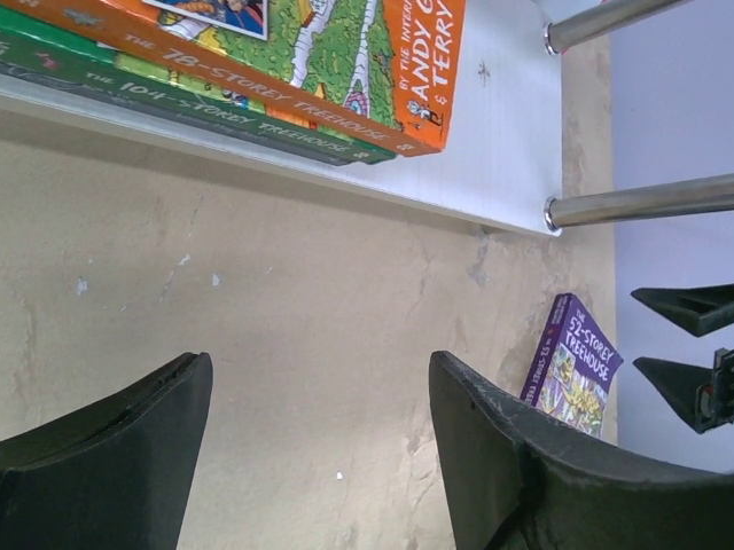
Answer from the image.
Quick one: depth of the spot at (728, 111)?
649 mm

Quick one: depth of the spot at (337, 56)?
170 mm

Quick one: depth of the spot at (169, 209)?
262 mm

